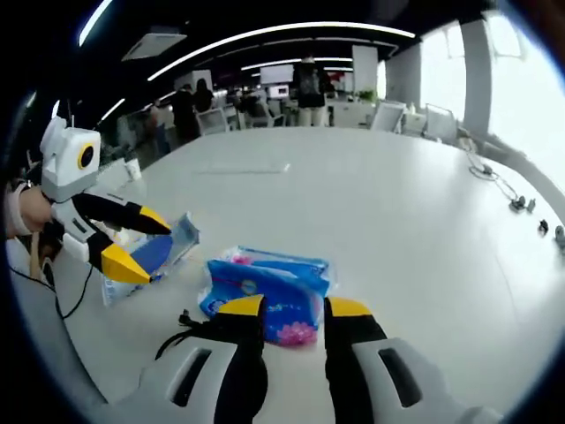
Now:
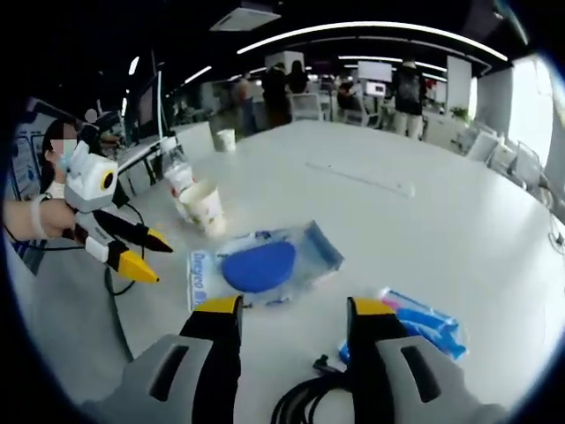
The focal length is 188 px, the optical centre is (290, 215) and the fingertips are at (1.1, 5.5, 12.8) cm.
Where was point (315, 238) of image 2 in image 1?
[185, 225]
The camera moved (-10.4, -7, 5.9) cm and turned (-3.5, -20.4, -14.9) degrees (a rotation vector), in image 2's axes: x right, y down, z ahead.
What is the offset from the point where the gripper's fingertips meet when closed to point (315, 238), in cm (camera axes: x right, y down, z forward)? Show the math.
Same point in image 1: (185, 225)
Lens distortion: too large to triangulate
Depth by eye ≈ 27.1 cm
Right of the camera = (x − centre x) × depth / focal length = (315 − 290) × 27.1 / 188 = 3.6 cm
Down from the camera = (y − centre y) × depth / focal length = (238 − 215) × 27.1 / 188 = 3.3 cm
From the fingertips = (right, down, depth) − fingertips = (3.6, 3.3, 27.1) − (1.1, 5.5, 12.8) = (2.5, -2.2, 14.3) cm
Between the fingers? no
